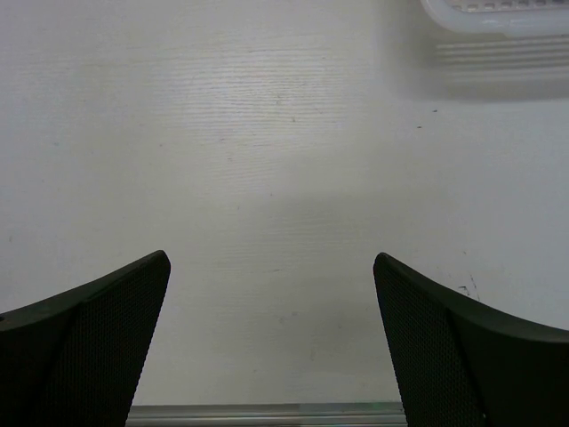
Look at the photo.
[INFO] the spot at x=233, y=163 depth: 363mm
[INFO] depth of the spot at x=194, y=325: 388mm
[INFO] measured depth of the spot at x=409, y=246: 365mm
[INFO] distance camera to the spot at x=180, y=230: 375mm
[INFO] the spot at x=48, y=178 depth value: 375mm
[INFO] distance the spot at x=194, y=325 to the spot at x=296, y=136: 234mm
